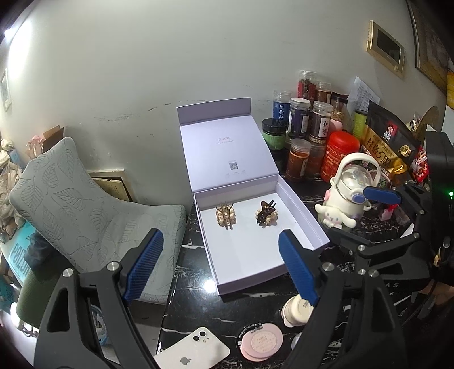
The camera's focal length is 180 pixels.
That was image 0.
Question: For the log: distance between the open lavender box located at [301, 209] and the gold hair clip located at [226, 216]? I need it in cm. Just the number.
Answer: 17.1

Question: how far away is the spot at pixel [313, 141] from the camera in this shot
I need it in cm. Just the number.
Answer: 46.3

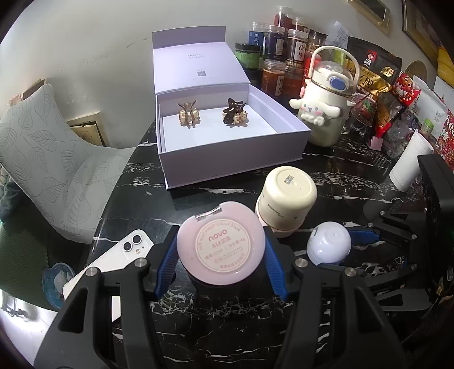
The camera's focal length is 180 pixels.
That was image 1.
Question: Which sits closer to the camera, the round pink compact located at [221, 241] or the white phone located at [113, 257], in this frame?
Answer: round pink compact

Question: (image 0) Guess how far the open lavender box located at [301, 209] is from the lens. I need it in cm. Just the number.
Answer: 35.9

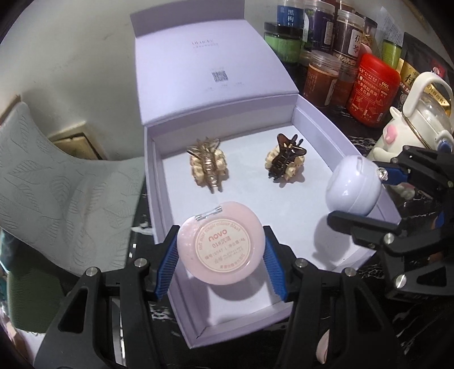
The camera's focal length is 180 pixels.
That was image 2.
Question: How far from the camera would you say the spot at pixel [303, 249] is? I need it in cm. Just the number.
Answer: 15.6

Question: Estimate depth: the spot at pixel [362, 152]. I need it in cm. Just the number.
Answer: 23.1

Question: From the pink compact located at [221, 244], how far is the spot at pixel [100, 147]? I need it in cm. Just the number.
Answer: 76.7

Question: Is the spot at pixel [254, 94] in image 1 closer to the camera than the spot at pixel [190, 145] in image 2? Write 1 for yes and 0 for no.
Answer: 0

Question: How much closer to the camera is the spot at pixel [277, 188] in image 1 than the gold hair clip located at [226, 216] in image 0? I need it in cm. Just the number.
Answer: 23.9

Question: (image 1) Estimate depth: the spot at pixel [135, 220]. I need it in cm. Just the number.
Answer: 19.4

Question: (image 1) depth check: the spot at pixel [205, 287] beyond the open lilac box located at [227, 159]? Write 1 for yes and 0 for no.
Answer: 0

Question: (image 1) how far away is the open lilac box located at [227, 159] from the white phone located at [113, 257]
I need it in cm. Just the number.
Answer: 18.4

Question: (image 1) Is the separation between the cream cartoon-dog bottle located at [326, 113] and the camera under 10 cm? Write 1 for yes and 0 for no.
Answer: 0

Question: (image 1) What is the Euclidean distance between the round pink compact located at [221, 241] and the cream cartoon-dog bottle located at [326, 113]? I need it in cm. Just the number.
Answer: 25.8

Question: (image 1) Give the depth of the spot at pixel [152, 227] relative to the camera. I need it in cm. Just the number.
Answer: 19.0

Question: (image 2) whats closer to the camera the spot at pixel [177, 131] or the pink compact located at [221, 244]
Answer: pink compact located at [221, 244]

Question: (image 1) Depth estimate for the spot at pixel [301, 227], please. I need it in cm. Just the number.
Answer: 19.3

